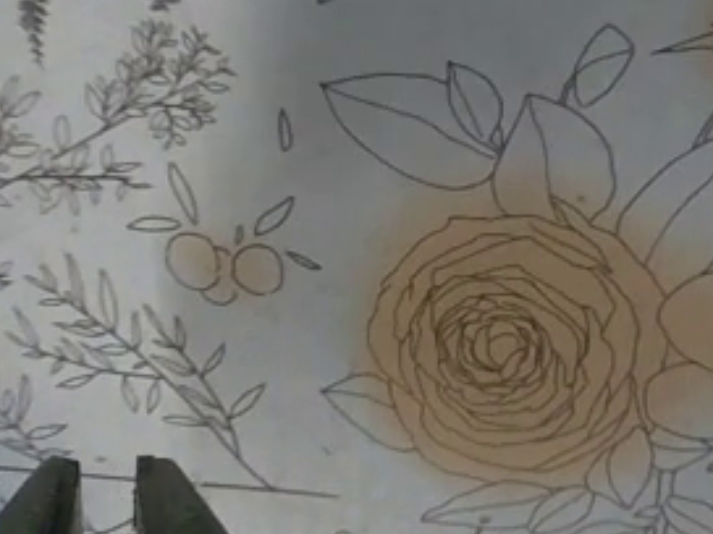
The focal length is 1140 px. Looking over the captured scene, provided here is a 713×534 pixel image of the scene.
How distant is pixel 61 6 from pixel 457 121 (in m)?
0.06

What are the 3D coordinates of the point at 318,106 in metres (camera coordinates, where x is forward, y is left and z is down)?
(0.164, 0.006, -0.023)

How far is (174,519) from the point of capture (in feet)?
0.38

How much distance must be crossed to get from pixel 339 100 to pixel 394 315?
0.105 ft

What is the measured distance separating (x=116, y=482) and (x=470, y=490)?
6.0cm

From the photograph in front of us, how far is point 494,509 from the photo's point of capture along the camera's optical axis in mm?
175

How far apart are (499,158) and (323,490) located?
0.195ft

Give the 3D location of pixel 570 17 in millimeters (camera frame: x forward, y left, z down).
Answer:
(153, -25, -31)

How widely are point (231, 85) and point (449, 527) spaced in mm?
74

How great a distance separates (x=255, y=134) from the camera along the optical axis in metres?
0.17

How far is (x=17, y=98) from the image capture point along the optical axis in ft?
0.58

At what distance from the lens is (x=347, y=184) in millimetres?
167

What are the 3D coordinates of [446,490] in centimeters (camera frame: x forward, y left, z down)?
(17.6, -1.3, 3.4)

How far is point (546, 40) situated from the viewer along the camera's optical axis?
15.4cm

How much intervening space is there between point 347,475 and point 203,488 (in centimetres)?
2.5

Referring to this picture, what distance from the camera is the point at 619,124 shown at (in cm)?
15.5

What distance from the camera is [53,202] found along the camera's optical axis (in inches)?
7.07

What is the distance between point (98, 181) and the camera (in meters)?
0.18
